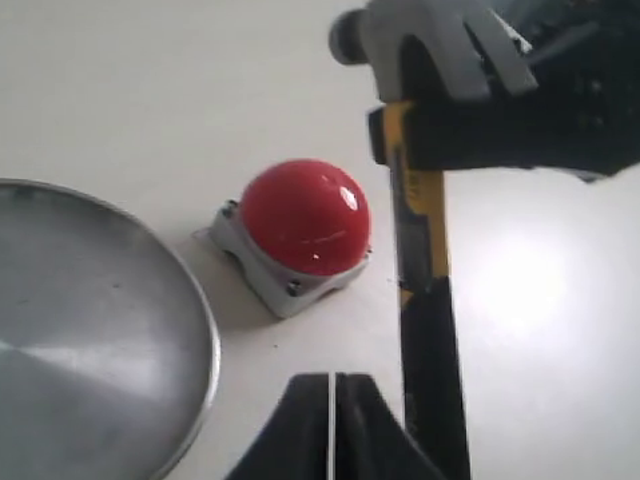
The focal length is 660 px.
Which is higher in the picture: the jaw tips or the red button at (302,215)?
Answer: In the picture, the red button at (302,215) appears higher than the jaw tips.
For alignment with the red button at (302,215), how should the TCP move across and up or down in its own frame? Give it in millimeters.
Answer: Move 19 mm to the left and 53 mm down.
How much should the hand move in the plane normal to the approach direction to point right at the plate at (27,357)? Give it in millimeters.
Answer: The in-plane displacement from the gripper axis to the plate at (27,357) amounts to 154 mm to the left and 98 mm down.
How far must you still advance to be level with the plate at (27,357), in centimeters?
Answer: The plate at (27,357) is 19.3 cm ahead.
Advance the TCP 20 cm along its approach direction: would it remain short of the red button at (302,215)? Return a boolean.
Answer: true
